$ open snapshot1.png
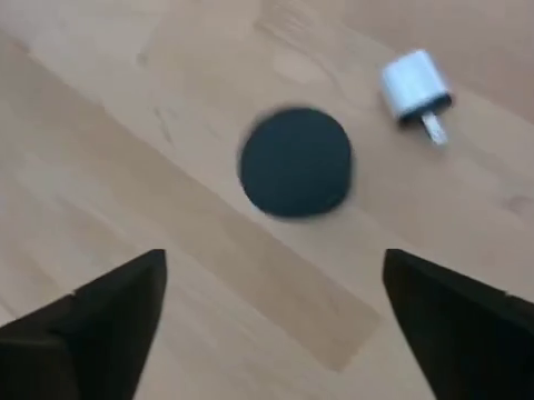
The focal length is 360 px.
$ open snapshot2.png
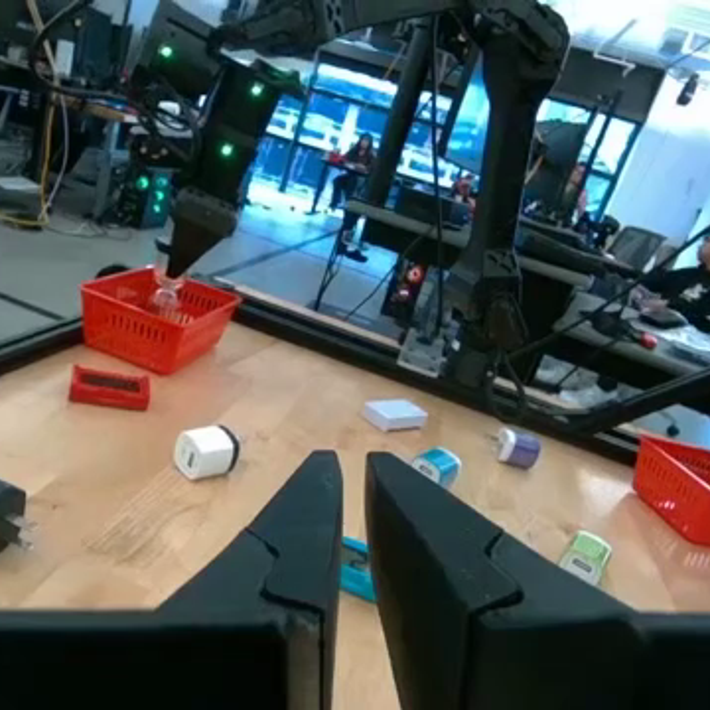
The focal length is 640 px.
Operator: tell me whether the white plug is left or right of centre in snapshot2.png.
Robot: Left.
